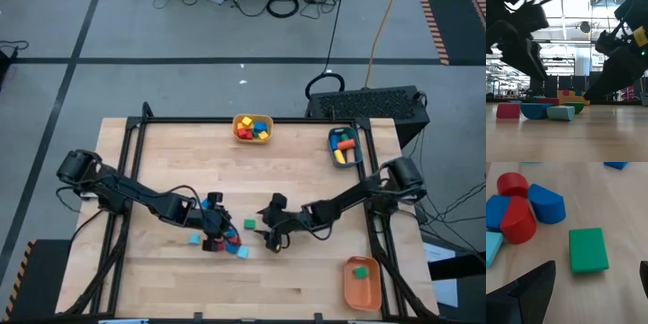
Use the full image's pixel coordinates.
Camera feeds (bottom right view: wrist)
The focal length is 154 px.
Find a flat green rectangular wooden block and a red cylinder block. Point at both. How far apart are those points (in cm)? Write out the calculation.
Flat green rectangular wooden block: pixel (588, 250), depth ≈ 12.5 cm
Red cylinder block: pixel (518, 220), depth ≈ 13.4 cm
Difference across the image ≈ 6.6 cm
Depth difference = 13.4 − 12.5 = 0.9 cm
Total distance = √(difference across the image² + depth difference²) = √(6.6² + 0.9²) = 6.7 cm
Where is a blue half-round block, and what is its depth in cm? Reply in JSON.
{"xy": [547, 203], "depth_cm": 14.2}
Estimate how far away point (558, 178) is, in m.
0.210
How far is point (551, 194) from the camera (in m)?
0.149
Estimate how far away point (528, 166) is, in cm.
22.5
